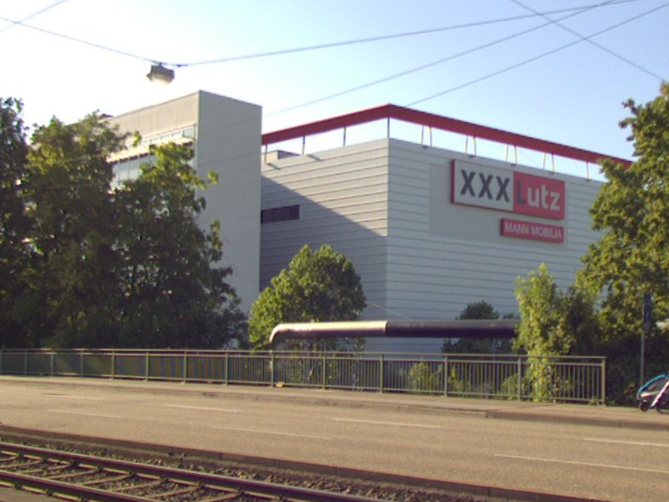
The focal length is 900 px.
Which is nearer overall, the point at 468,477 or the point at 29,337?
the point at 468,477

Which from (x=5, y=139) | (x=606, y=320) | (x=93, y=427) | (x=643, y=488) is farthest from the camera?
(x=5, y=139)

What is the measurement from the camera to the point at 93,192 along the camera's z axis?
50849 mm

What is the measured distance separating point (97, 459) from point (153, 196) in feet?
114

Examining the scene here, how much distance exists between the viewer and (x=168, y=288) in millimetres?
44747

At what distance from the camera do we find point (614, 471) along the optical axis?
11738 mm

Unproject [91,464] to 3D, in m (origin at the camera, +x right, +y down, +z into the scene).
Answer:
(-3.45, 2.96, 12.67)

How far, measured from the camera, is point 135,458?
1241 centimetres

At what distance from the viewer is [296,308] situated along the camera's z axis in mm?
57748

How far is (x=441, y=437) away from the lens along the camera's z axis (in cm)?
1725

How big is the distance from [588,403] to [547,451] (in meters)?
9.26

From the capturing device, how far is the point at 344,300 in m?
58.3

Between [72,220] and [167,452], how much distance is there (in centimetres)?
3490

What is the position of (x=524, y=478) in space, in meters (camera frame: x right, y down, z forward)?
(2.37, 2.74, 11.01)

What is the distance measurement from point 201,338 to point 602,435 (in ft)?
92.7

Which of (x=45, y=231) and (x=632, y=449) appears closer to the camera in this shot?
(x=632, y=449)

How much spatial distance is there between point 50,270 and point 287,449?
33.9 meters

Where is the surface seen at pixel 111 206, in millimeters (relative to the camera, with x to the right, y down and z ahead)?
(-12817, -2398, 52328)

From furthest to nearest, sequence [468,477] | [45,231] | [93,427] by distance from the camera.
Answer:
[45,231] > [93,427] > [468,477]

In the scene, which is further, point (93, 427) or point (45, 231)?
point (45, 231)

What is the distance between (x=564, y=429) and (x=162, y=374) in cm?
2729

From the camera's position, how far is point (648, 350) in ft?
75.1

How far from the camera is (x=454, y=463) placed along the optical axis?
41.4 feet
